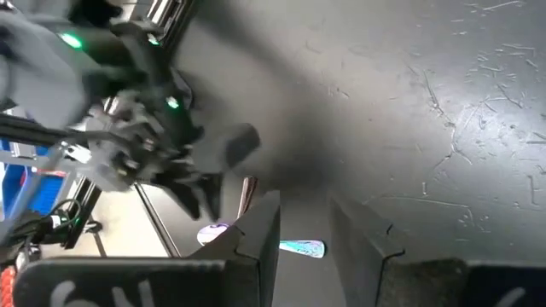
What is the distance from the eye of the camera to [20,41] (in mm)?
180

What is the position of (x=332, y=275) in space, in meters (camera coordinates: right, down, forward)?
(0.058, 0.122, 0.281)

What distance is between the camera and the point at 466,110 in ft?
0.775

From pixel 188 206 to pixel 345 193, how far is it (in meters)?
0.171

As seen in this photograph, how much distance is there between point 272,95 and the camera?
37.4 centimetres

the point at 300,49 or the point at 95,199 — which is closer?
the point at 300,49

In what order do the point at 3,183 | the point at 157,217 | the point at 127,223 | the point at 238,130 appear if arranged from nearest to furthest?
the point at 238,130 → the point at 157,217 → the point at 127,223 → the point at 3,183

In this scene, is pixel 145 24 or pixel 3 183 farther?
pixel 3 183

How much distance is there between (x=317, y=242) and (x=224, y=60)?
0.313 metres

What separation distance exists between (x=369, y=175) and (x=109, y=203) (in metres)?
0.546

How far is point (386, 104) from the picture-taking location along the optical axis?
0.280 metres

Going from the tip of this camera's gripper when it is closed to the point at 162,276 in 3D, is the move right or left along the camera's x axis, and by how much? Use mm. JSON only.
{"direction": "left", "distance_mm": 25}

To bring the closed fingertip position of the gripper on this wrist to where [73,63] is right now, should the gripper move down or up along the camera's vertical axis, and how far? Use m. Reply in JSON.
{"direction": "up", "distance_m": 0.078}

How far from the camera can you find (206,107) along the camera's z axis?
45.7cm

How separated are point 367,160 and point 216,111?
254 millimetres

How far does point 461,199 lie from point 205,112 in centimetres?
36.7

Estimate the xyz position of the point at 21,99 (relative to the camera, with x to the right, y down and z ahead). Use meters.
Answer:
(-0.180, -0.040, 0.195)

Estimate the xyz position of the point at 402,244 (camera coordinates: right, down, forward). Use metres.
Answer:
(0.030, 0.021, 0.065)

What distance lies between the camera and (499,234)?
208mm

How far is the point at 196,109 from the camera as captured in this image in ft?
1.548

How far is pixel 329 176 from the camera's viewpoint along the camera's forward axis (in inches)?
11.93

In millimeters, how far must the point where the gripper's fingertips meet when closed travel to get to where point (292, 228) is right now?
220

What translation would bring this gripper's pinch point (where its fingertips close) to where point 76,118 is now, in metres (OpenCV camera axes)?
(-0.150, -0.045, 0.084)

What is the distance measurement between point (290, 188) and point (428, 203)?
14.6 cm

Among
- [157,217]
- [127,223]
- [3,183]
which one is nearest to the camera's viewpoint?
[157,217]

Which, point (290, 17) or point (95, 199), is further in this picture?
point (95, 199)

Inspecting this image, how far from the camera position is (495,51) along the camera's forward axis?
0.231 meters
